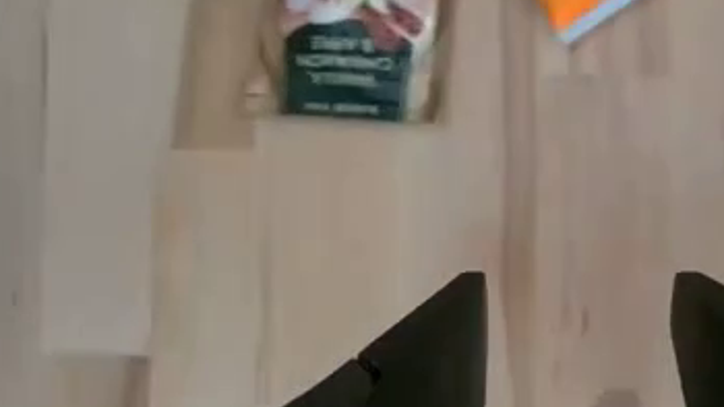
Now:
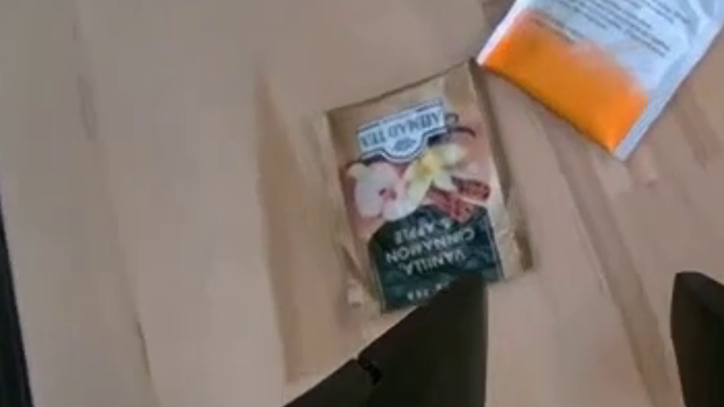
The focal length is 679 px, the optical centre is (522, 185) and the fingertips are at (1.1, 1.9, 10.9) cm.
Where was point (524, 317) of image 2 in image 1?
[410, 169]
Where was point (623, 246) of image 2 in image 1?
[533, 131]
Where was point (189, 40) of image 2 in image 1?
out of view
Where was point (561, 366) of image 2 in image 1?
[430, 226]
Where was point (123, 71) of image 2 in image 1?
out of view
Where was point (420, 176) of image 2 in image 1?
out of view
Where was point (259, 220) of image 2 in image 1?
out of view
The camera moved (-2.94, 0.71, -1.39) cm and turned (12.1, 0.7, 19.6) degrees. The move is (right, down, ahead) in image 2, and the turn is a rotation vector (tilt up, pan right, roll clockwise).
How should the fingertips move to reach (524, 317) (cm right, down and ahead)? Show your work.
Same point in image 1: (410, 169)
Lens distortion: small
Without the rotation = (410, 169) rotated by (-12.1, -0.7, -19.6) degrees = (425, 353)
Parallax in x = 425 - 524 = -99 px
Pixels from centre = 425 - 522 = -97 px
Depth = (focal length × move right - pixels from centre × move ahead) / parallax = (679 × (-2.94) - (-97) × (-1.39)) / (-99) = (-1996.26 - 134.83) / (-99) = -2131.09 / (-99) = 21.5 cm
Right of the camera = (x - centre x) × depth / focal length = (524 - 522) × 21.5 / 679 = 0.1 cm
Down from the camera = (y - centre y) × depth / focal length = (317 - 185) × 21.5 / 679 = 4.2 cm
From the fingertips = (right, down, depth) - fingertips = (0.1, 4.2, 21.5) - (1.1, 1.9, 10.9) = (-1.0, 2.3, 10.6) cm
Is that point where the fingertips would close? no
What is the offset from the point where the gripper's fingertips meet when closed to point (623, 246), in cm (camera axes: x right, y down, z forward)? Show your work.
Same point in image 1: (533, 131)
Lens distortion: small
Without the rotation = (533, 131) rotated by (-12.1, -0.7, -19.6) degrees = (530, 273)
Parallax in x = 530 - 623 = -93 px
Pixels from centre = 530 - 522 = 8 px
Depth = (focal length × move right - pixels from centre × move ahead) / parallax = (679 × (-2.94) - 8 × (-1.39)) / (-93) = (-1996.26 - (-11.12)) / (-93) = -1985.14 / (-93) = 21.3 cm
Right of the camera = (x - centre x) × depth / focal length = (623 - 522) × 21.3 / 679 = 3.2 cm
Down from the camera = (y - centre y) × depth / focal length = (246 - 185) × 21.3 / 679 = 1.9 cm
From the fingertips = (right, down, depth) - fingertips = (3.2, 1.9, 21.3) - (1.1, 1.9, 10.9) = (2.1, 0.0, 10.4) cm
Is that point where the fingertips would close? no
